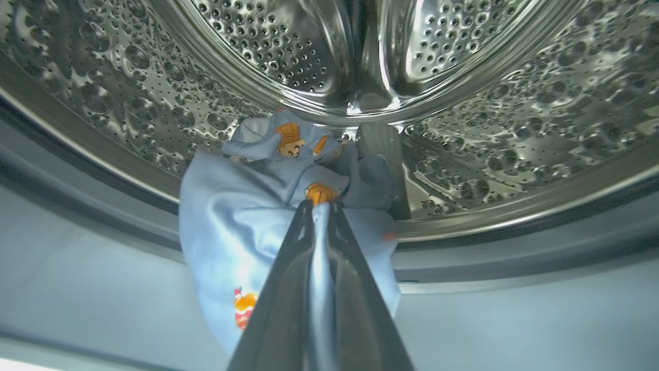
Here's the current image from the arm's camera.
Q: How far away does the spot at pixel [109, 231] sit from the point where this was shot?
A: ~14.0 cm
Q: I'd like the distance from the camera to the spot at pixel [186, 296].
A: ~14.7 cm
Q: Estimate how far the spot at pixel [71, 134] lies from the spot at pixel [109, 231] in the physical scene.
A: ~5.9 cm
